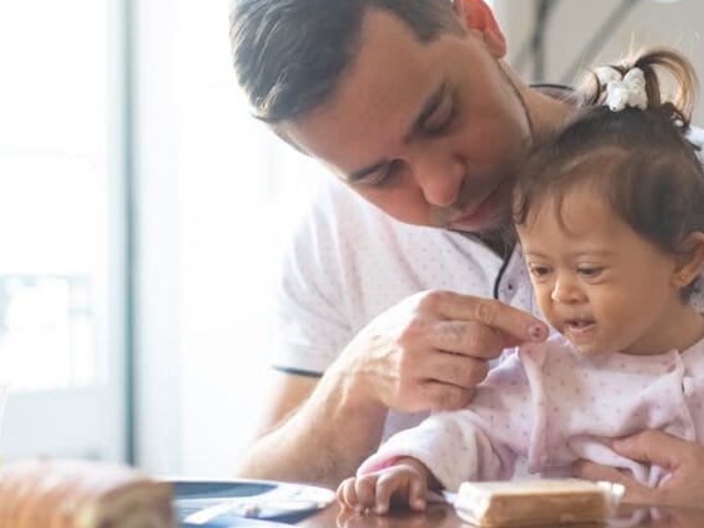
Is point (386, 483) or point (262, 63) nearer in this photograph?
point (386, 483)

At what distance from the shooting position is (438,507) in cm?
117

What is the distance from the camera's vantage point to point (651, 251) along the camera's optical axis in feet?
4.49

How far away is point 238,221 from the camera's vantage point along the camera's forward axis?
3.29 meters

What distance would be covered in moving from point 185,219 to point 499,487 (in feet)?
8.08

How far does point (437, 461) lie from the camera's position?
1250 mm

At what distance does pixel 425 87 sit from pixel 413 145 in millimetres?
65

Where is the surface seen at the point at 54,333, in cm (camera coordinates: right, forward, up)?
(-71, 335, -16)

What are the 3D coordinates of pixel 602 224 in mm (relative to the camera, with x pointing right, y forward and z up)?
(243, 1340, 38)

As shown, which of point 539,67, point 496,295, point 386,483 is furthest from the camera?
point 539,67

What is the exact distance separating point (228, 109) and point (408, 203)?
5.95 feet

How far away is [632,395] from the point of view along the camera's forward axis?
135cm

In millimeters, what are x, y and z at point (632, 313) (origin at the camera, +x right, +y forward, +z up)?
(273, 1343, -48)

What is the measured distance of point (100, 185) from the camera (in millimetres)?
3424

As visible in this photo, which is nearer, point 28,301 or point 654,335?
point 654,335

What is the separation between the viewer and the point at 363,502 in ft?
3.73

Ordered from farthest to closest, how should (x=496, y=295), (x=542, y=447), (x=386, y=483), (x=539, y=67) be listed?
(x=539, y=67) → (x=496, y=295) → (x=542, y=447) → (x=386, y=483)

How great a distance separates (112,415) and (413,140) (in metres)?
2.09

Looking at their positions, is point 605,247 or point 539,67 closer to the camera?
point 605,247

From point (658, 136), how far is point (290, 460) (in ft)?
1.88

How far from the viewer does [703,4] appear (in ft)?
11.6

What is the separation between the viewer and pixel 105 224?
3425 mm

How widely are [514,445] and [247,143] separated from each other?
2.03m
